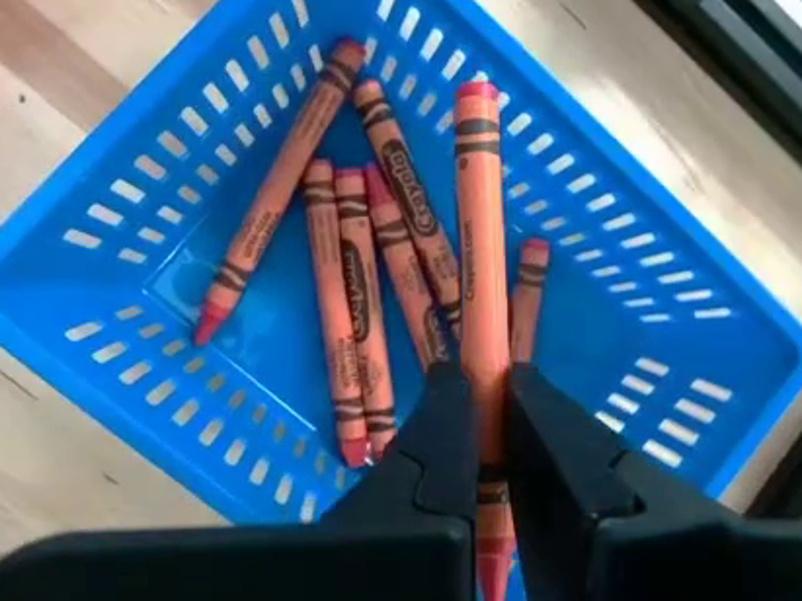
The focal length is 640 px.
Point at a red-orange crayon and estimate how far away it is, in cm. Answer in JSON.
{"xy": [319, 178], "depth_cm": 17.5}
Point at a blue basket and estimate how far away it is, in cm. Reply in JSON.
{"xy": [674, 346], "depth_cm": 18.6}
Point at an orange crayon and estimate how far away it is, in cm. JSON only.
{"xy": [393, 231], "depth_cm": 17.9}
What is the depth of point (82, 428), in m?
0.175
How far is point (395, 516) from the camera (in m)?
0.060
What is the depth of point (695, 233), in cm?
14.5
